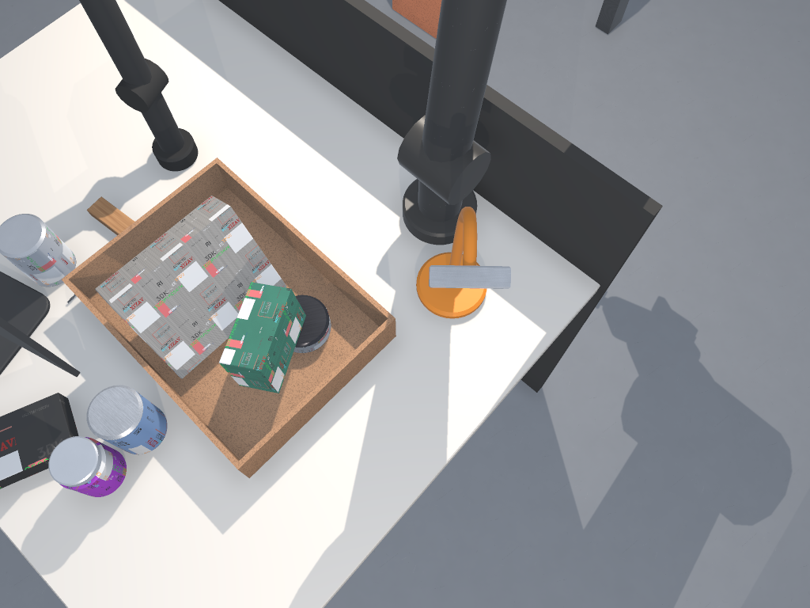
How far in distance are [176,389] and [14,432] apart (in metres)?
0.22

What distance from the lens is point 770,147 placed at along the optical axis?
194.0 cm

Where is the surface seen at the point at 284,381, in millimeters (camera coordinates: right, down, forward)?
(-181, 116, 1034)

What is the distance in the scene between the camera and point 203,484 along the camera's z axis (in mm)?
977

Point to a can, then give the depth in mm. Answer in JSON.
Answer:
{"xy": [126, 419], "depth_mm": 902}

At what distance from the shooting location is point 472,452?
1.61m

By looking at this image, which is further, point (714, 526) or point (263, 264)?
point (714, 526)

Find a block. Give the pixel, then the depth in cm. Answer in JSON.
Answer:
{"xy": [110, 216], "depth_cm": 112.3}

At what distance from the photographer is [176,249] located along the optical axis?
926mm

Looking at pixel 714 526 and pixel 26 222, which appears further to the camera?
pixel 714 526

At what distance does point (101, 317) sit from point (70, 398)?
0.456 ft

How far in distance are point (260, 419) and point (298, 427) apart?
0.06 meters

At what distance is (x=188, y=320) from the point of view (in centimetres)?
97.5

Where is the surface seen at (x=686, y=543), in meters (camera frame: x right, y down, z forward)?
(0.625, 0.532, 1.528)

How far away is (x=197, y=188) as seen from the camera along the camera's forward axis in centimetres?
110.5

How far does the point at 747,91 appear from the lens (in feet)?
6.62

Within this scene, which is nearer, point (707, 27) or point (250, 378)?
point (250, 378)

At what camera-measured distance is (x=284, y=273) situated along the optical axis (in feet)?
3.62

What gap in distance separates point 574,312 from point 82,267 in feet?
2.47
